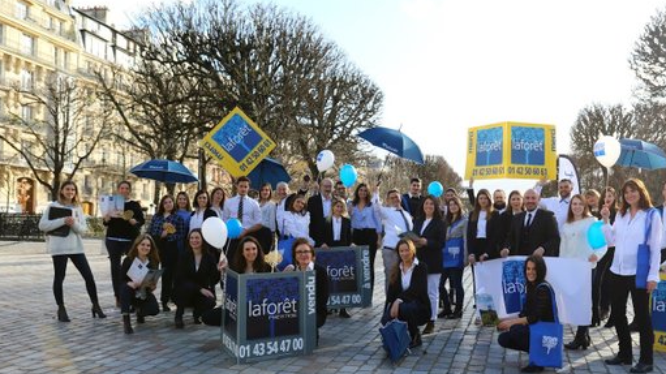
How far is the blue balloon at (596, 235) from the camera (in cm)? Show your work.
Endpoints: (597, 220), (597, 250)
Actual size ~ 36.3 cm
Size in pixels = 250 - 220 = 30 px
Focal length ~ 630 px
Depth = focal length * actual size / size in pixels = 630 * 36.3 / 30 = 762.3 cm
